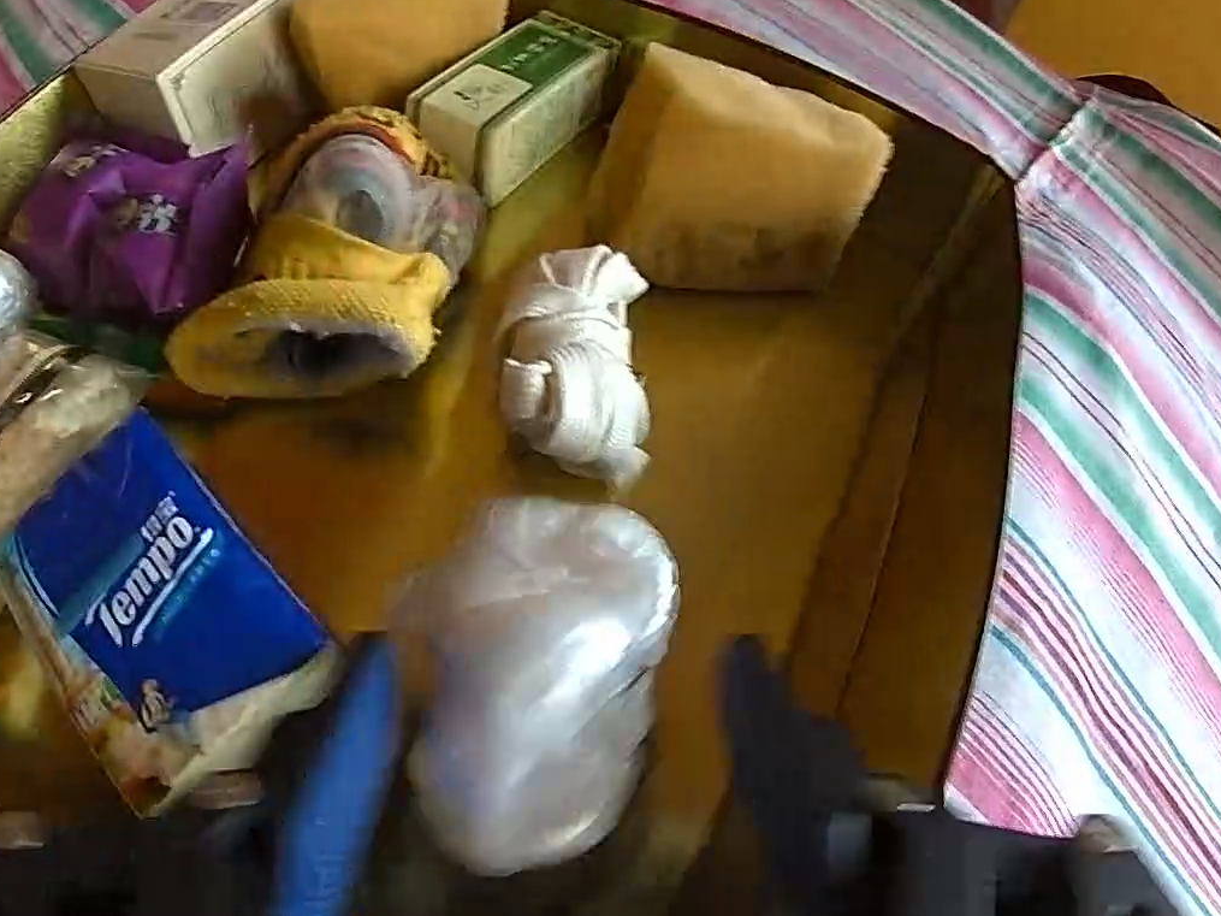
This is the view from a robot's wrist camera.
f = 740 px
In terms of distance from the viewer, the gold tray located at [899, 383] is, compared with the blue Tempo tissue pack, farther.
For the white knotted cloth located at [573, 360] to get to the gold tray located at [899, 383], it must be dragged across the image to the right.
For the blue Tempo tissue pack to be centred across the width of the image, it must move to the right.
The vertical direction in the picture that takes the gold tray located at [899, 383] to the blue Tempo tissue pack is down.
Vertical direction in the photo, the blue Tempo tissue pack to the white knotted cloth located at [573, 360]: up.
